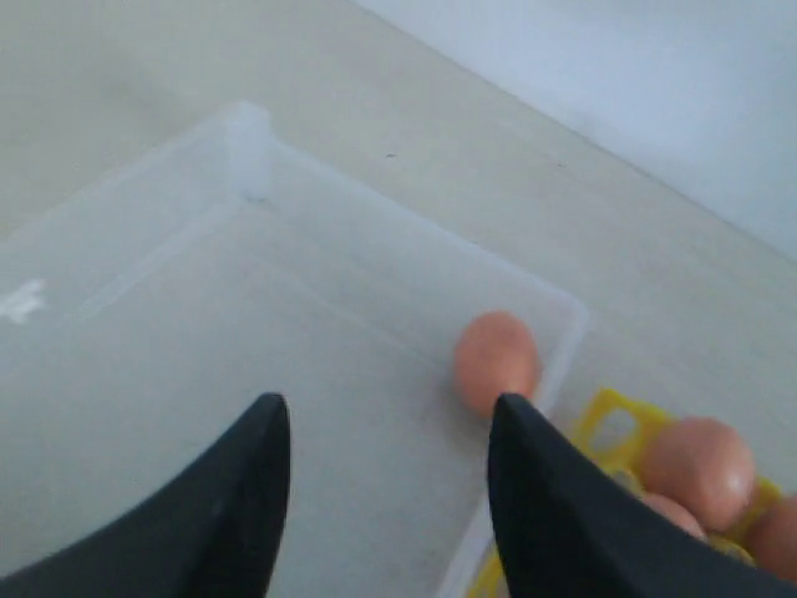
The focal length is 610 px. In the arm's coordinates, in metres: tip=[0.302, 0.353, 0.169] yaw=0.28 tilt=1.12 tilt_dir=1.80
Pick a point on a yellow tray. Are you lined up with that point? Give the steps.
Yellow tray: pixel (618, 460)
Spot straight below the gripper: below the image
Gap right in the image ≈ 0.120 m
Gap up in the image ≈ 0.074 m
Image right, in the arm's axes = (cos(yaw), sin(yaw)) = (cos(0.28), sin(0.28)) = (0.961, 0.276)
Image up, in the arm's axes = (-sin(yaw), cos(yaw)) = (-0.276, 0.961)
Move = gap right · image right + gap up · image up = 0.120 · (0.961, 0.276) + 0.074 · (-0.276, 0.961) = (0.095, 0.104) m
Goal = tip + move = (0.302, 0.353) + (0.095, 0.104) = (0.397, 0.457) m
Distance to move = √(0.095² + 0.104²) = 0.141 m
Lined up (within 0.02 m)? 0.141 ≥ 0.02, so no
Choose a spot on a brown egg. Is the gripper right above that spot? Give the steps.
Brown egg: pixel (699, 464)
Spot straight below the gripper: below the image
Gap right in the image ≈ 0.138 m
Gap up in the image ≈ 0.058 m
Image right, in the arm's axes = (cos(yaw), sin(yaw)) = (cos(0.28), sin(0.28)) = (0.961, 0.276)
Image up, in the arm's axes = (-sin(yaw), cos(yaw)) = (-0.276, 0.961)
Move = gap right · image right + gap up · image up = 0.138 · (0.961, 0.276) + 0.058 · (-0.276, 0.961) = (0.117, 0.094) m
Goal = tip + move = (0.302, 0.353) + (0.117, 0.094) = (0.419, 0.447) m
Distance to move = √(0.117² + 0.094²) = 0.150 m
Lined up (within 0.02 m)? 0.150 ≥ 0.02, so no
